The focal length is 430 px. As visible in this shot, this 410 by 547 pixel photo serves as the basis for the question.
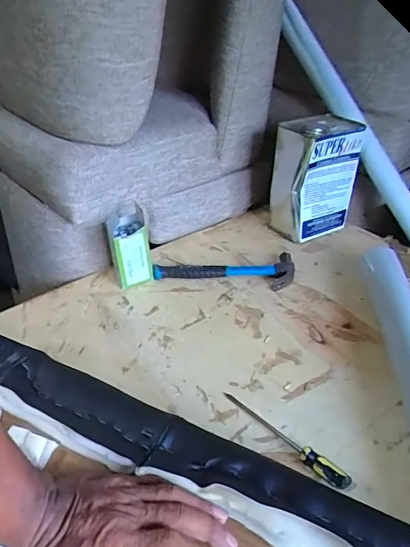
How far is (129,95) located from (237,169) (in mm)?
316

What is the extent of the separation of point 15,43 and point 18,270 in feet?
1.55

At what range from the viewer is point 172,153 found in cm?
79.9

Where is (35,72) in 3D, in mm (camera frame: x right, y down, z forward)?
(-279, -331, 710)

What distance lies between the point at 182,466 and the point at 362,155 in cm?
68.9

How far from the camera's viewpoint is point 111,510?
13.57 inches

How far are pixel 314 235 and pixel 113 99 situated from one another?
47.0cm

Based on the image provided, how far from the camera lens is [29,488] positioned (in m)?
0.32

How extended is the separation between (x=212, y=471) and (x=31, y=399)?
0.21 m

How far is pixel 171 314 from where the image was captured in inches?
28.61

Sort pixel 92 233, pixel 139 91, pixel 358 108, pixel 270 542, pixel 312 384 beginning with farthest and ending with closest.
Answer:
pixel 358 108
pixel 92 233
pixel 139 91
pixel 312 384
pixel 270 542

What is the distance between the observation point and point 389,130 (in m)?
0.86

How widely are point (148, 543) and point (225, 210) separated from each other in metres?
0.71

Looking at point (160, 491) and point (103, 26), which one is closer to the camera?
point (160, 491)

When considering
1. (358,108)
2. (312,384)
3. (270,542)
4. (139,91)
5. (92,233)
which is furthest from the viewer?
(358,108)

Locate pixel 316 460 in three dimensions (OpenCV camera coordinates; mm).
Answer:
(129, 216, 494)

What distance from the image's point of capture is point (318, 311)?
28.43 inches

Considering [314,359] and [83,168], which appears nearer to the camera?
[314,359]

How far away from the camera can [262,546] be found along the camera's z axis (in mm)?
358

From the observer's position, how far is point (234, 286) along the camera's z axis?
0.78m

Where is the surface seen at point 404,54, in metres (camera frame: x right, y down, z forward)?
(0.356, -0.390, 0.766)

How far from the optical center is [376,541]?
1.177 feet

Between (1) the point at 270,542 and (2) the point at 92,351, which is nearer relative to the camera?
(1) the point at 270,542
